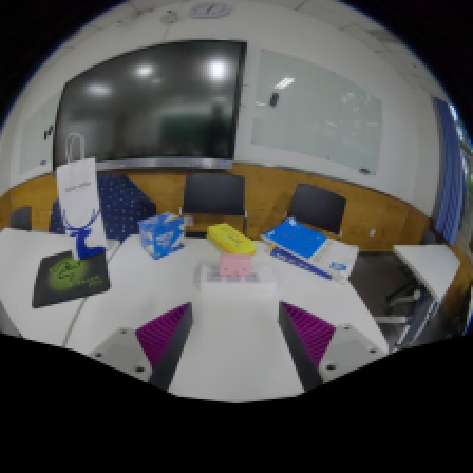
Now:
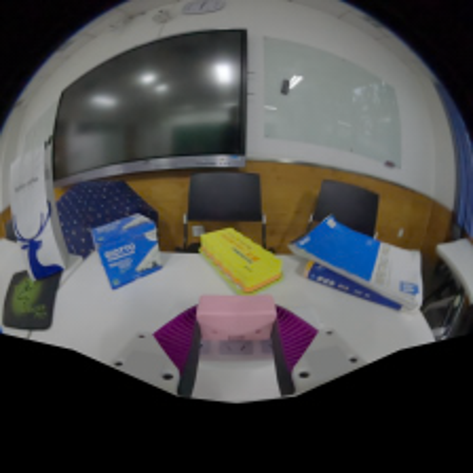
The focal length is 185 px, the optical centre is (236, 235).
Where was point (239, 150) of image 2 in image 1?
[228, 155]
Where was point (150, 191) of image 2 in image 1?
[148, 185]
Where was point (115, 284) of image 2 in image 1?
[156, 256]
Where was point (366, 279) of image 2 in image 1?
[306, 258]
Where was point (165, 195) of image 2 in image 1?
[162, 189]
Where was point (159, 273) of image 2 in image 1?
[184, 249]
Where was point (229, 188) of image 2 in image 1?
[218, 188]
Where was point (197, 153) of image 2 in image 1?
[192, 155]
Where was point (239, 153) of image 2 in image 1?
[228, 157]
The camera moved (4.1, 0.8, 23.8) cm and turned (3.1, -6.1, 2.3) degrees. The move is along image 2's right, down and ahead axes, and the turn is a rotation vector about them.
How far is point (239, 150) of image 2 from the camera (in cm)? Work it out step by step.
Same point in image 1: (228, 155)
Lens distortion: too large to triangulate
Depth: about 110.3 cm
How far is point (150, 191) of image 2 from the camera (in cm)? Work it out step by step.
Same point in image 1: (148, 185)
Lens distortion: too large to triangulate
Depth: about 127.3 cm
